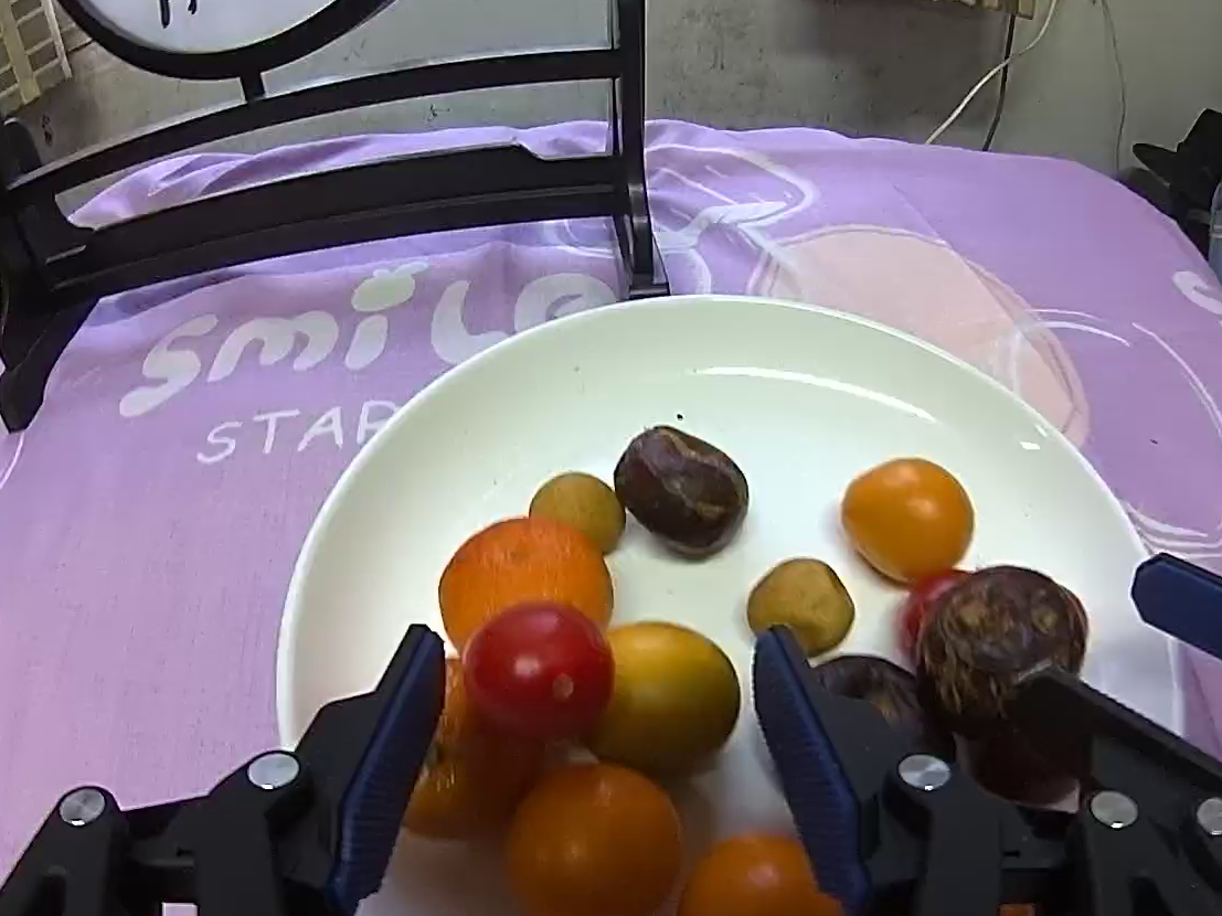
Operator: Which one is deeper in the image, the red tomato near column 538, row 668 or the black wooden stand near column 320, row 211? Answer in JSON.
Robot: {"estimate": "black wooden stand"}
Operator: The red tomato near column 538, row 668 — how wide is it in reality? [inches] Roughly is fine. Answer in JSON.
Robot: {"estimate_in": 1}
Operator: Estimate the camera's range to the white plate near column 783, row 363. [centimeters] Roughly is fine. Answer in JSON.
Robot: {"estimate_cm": 25}
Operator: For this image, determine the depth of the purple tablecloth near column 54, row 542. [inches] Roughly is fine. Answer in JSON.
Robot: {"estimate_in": 8}
